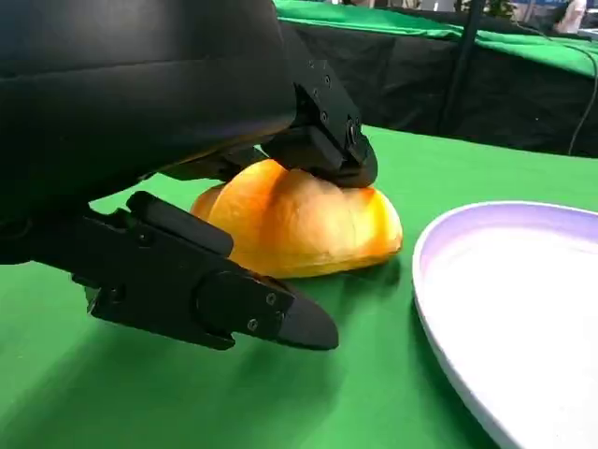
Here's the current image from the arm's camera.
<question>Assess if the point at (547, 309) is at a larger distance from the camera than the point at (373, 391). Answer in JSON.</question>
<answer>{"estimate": true}</answer>
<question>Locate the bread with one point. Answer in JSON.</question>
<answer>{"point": [299, 225]}</answer>
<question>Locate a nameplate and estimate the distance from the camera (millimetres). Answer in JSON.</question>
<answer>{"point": null, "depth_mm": null}</answer>
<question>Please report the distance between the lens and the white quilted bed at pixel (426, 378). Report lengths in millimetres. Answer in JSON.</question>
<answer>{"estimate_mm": null}</answer>
